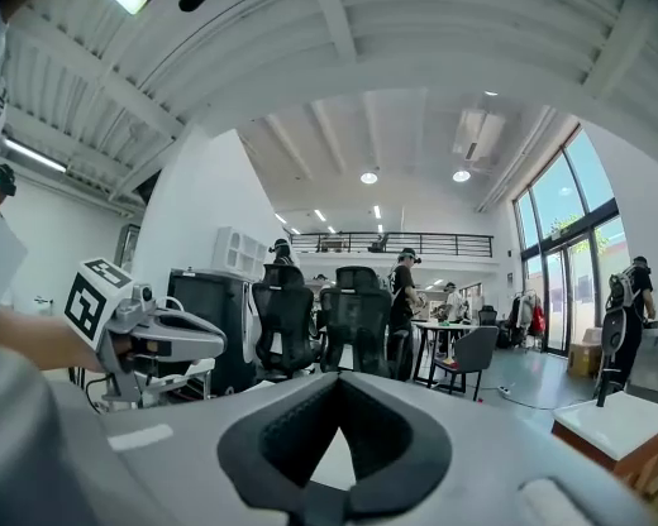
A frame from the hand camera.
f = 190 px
lens-to-point at (337,220) distance: 6.8 meters
true distance the point at (237,343) to the point at (453,115): 6.1 meters
camera-to-point at (198,354) distance: 0.2 meters
nearer to lens (the point at (376,311) / the point at (303,127)): the point at (376,311)
estimated depth of the point at (237,343): 1.5 meters
